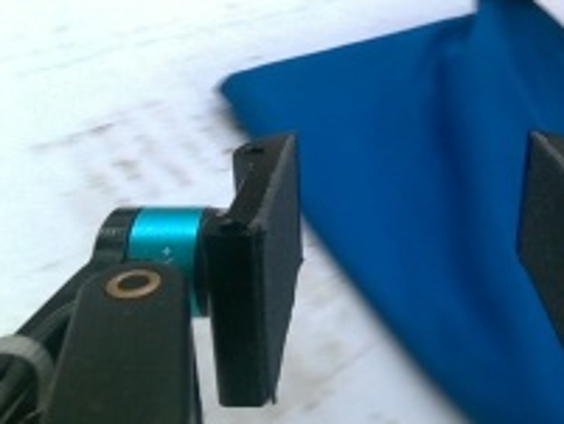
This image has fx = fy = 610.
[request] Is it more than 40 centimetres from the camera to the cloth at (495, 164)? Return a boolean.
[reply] false
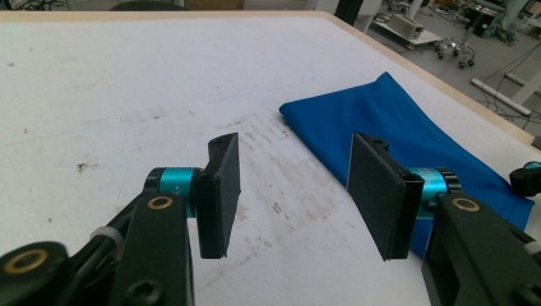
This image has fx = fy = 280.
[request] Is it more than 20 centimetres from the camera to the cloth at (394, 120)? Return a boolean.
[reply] true
